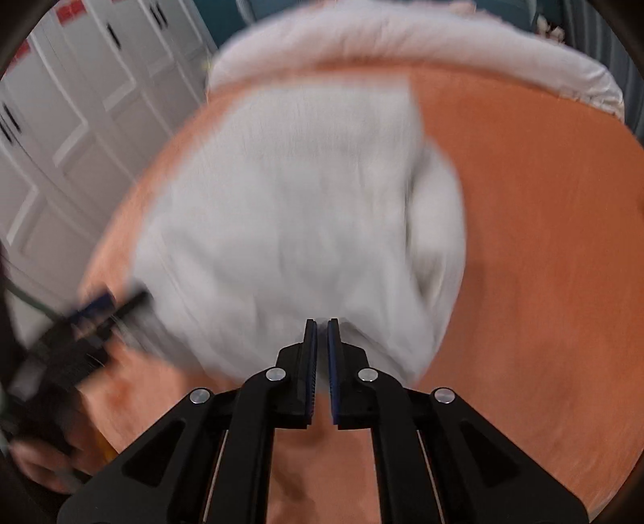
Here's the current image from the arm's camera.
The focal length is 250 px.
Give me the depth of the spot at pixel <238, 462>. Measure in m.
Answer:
About 0.040 metres
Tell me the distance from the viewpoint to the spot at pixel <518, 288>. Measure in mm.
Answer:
About 181 millimetres
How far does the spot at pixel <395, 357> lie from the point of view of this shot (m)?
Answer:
About 0.121 metres
